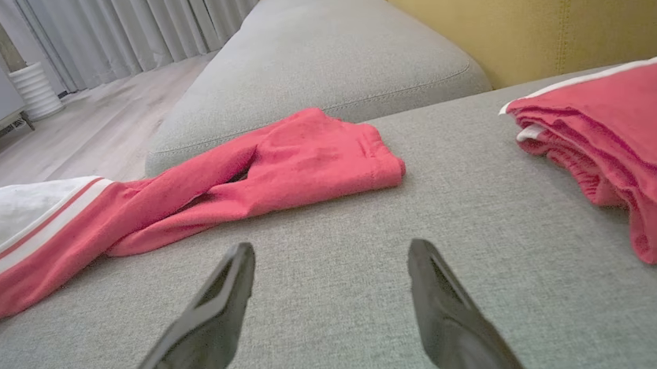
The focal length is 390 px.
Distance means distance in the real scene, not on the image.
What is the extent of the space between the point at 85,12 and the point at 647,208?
4082mm

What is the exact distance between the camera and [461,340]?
0.071 m

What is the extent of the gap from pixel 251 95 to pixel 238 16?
10.331 feet

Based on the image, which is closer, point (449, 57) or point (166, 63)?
point (449, 57)

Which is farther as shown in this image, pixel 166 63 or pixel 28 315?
pixel 166 63

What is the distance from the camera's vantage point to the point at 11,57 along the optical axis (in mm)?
2788

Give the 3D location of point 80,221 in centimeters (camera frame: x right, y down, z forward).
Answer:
(-17.4, 2.6, 26.8)

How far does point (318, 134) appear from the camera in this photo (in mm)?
314

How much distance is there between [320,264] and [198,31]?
3709mm

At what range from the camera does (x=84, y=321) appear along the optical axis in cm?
21.0

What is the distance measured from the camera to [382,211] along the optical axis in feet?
0.764

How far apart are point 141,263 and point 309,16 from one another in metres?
1.022

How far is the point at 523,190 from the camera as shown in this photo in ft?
0.728

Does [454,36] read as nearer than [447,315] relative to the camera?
No

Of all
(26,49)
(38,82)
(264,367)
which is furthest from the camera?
(26,49)

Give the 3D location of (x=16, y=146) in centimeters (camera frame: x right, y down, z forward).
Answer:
(-192.2, -23.4, 236.5)

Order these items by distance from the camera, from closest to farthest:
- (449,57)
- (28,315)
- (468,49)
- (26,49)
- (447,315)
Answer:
(447,315) < (28,315) < (449,57) < (468,49) < (26,49)

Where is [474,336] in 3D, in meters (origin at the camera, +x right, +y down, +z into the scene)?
(0.028, 0.029, 0.071)

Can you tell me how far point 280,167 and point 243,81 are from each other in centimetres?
47.3

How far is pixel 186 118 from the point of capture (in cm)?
63.9

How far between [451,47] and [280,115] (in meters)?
0.299

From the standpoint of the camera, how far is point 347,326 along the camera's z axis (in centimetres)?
16.8

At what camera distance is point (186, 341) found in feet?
0.239
